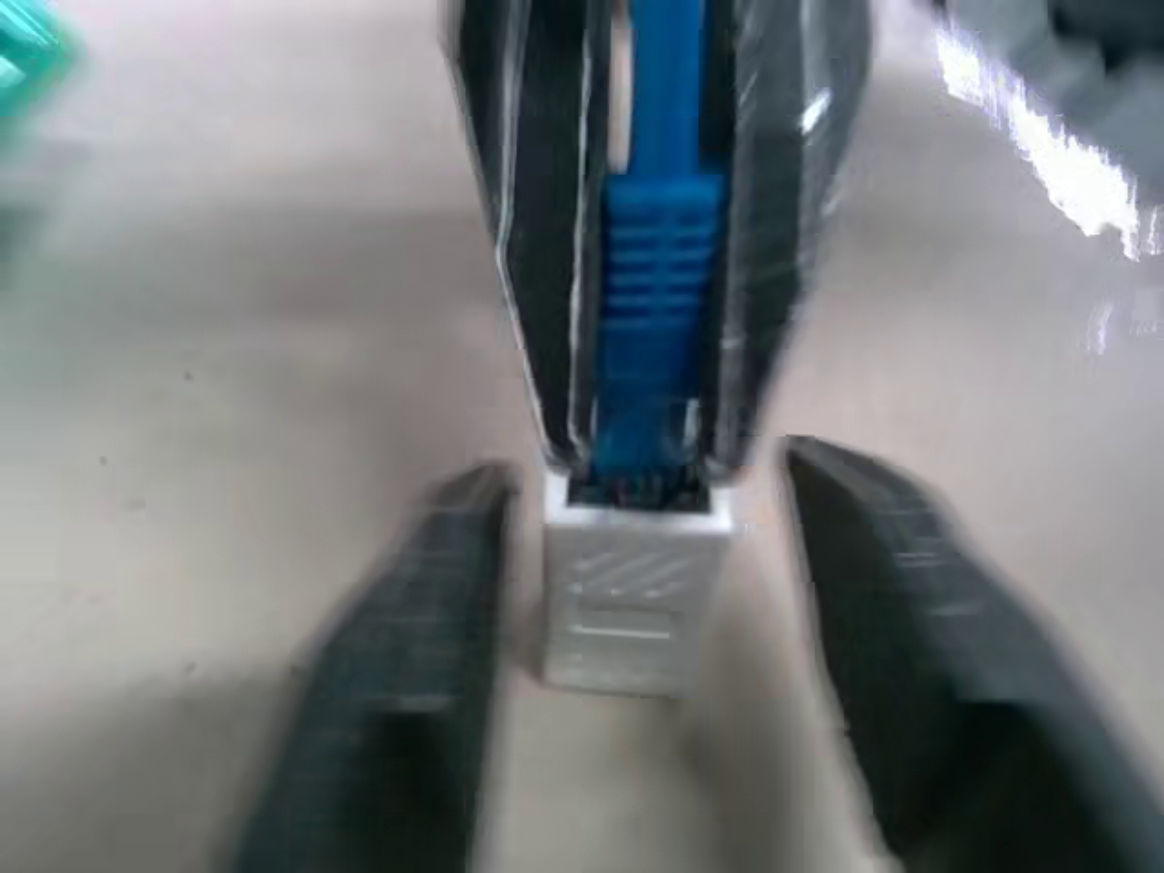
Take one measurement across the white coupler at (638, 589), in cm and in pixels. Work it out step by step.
Real size ≈ 2.0 cm
Edge pixels: (544, 581), (705, 596)
Size in pixels = √((705 - 544)² + (596 - 581)²) = 162 px
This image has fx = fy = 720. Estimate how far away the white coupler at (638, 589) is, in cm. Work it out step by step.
Depth = focal length · real size / size in pixels = 720 · 2.0 / 162 = 8.9 cm
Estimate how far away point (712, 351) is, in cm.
6.4
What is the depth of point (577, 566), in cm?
8.6
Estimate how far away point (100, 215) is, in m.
0.145
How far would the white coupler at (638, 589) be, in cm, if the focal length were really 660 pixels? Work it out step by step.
Depth = focal length · real size / size in pixels = 660 · 2.0 / 162 = 8.1 cm
